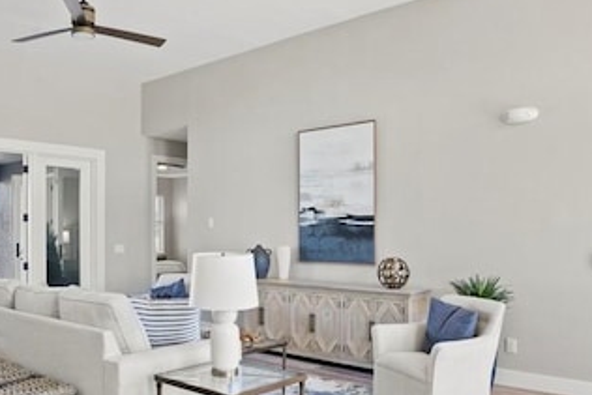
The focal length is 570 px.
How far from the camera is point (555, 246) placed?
4706 mm

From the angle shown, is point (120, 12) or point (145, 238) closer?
point (120, 12)

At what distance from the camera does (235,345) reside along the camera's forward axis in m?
2.83

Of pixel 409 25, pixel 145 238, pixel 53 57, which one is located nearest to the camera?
pixel 409 25

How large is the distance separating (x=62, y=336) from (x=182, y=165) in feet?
19.2

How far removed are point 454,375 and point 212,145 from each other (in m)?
4.33

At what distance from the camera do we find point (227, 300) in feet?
9.01

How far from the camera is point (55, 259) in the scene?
279 inches

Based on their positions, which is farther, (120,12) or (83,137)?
(83,137)

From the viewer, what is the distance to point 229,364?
9.24 feet

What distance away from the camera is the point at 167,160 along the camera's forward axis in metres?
8.35

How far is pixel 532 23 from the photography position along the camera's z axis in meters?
4.87

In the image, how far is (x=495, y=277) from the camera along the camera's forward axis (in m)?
4.95

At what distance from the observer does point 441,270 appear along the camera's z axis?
17.2ft

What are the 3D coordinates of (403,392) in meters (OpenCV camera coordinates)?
(0.70, 1.30, 3.86)

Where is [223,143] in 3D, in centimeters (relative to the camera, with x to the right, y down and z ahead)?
(-91, -65, 697)

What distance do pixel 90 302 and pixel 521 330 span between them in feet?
11.4

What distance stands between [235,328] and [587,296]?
301 cm

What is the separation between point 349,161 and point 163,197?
625 centimetres

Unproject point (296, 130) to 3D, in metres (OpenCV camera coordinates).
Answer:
(-0.02, -0.72, 6.29)

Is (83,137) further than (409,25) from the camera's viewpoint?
Yes

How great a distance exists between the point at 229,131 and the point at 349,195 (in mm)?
1893

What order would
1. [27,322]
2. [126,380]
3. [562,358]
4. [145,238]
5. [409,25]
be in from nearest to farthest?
[126,380]
[27,322]
[562,358]
[409,25]
[145,238]
